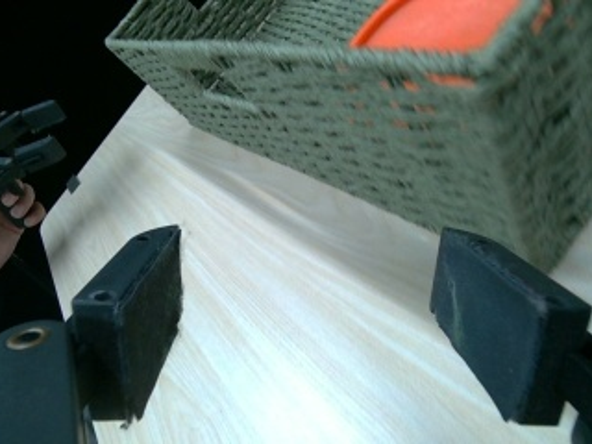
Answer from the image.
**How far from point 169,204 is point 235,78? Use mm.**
214mm.

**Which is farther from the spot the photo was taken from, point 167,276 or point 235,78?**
Point 235,78.

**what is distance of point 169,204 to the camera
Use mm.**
394mm.

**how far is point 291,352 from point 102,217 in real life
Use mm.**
349mm.

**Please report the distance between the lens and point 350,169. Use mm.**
216mm.

